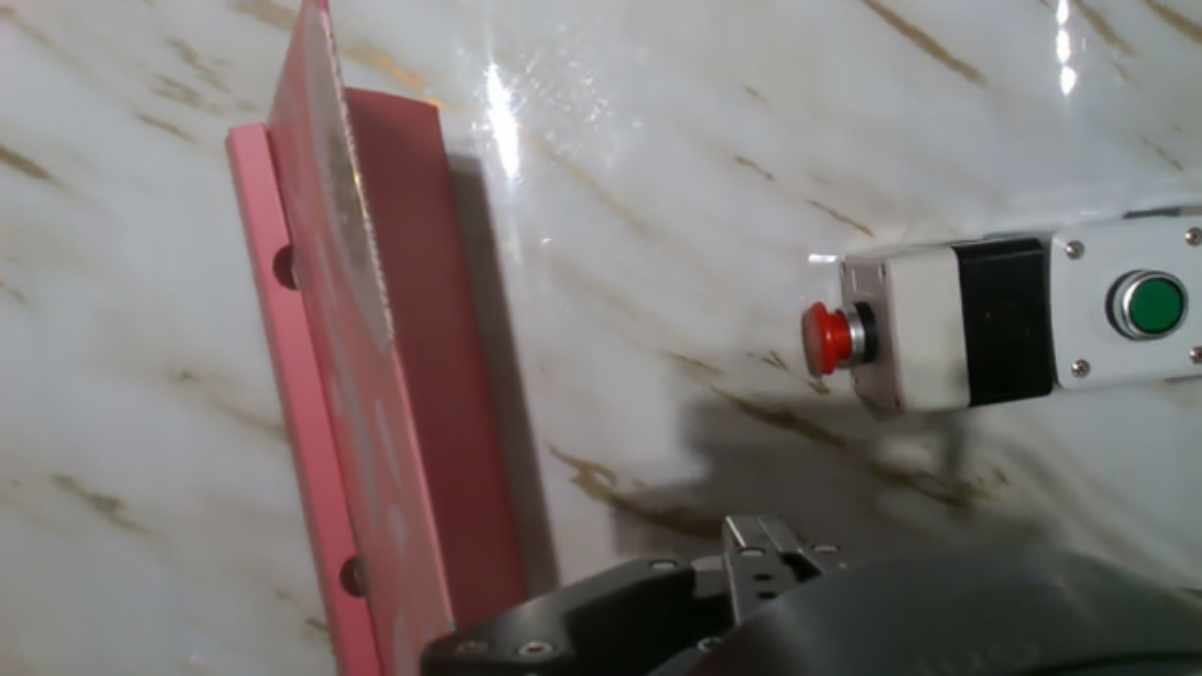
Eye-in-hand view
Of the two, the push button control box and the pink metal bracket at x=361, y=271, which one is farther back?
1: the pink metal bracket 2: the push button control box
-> 2
